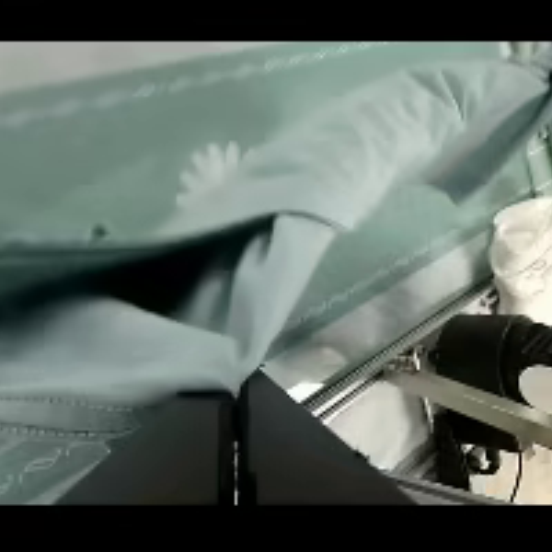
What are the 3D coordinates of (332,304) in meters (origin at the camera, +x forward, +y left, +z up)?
(0.619, -0.052, -0.027)

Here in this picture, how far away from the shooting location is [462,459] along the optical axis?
2.192 ft

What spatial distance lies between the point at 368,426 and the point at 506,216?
1.128ft

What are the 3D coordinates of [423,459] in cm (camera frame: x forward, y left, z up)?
(69.5, -15.3, -19.1)

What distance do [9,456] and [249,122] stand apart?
329 millimetres

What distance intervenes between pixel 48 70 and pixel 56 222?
108mm

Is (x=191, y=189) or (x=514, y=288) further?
(x=514, y=288)

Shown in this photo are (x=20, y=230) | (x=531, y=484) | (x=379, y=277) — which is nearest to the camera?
(x=20, y=230)

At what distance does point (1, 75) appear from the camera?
434 mm

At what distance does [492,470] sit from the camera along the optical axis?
2.364ft

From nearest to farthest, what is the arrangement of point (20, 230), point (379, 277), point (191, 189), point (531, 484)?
point (20, 230) < point (191, 189) < point (379, 277) < point (531, 484)

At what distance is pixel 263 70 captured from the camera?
588 millimetres

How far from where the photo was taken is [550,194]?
91.7 cm

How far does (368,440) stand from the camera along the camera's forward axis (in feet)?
2.103

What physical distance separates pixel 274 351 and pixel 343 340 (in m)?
0.086

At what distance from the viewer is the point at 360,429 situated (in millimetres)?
633

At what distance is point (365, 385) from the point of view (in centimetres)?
63.1

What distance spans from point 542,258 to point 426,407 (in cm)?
25.5

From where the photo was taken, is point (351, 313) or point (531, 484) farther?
point (531, 484)

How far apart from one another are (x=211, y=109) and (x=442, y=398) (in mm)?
316

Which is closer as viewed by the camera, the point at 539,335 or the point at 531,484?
the point at 539,335

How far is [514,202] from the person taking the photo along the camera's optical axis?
85.4cm

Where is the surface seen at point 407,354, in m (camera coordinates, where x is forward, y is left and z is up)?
(0.665, -0.130, -0.078)
